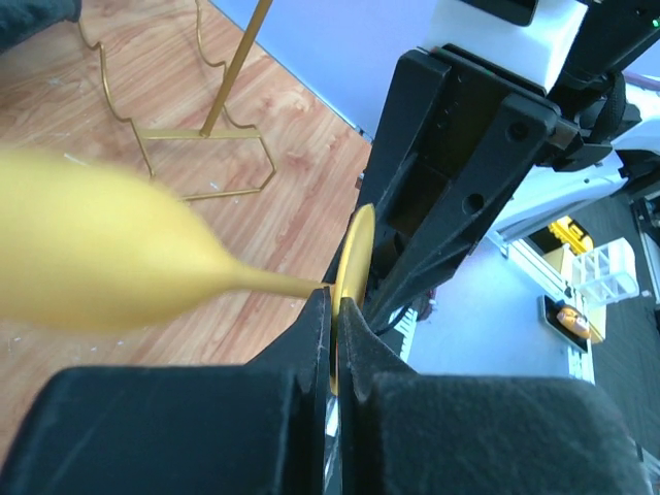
> Let me know the depth of the surface at <591, 154>. Answer in a sentence.
It's about 27.1 centimeters away.
> Let me know the depth of the surface at <94, 344>. Answer in a sentence.
It's about 34.9 centimeters away.
> Let me know the depth of the surface at <483, 274>. Answer in a sentence.
It's about 74.5 centimeters away.
> Let me know the depth of the surface at <68, 36>. Answer in a sentence.
It's about 46.4 centimeters away.
> Let me know the depth of the surface at <369, 95>. Answer in a sentence.
It's about 74.8 centimeters away.
> Let me know the depth of the surface at <605, 50>. Answer in a sentence.
It's about 19.5 centimeters away.
> the depth at the surface at <171, 63>? Tell me briefly.
53.9 centimeters or so.
